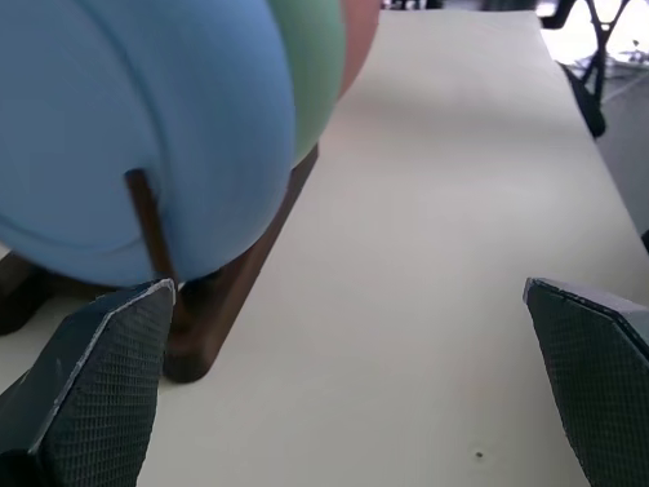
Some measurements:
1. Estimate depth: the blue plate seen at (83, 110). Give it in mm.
About 169 millimetres
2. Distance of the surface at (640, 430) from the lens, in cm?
About 6.9 centimetres
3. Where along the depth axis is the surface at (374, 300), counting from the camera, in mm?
About 252 millimetres
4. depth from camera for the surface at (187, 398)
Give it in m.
About 0.208 metres
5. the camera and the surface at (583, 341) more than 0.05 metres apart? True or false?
True
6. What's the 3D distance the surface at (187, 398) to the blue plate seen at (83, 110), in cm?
About 11.9 centimetres
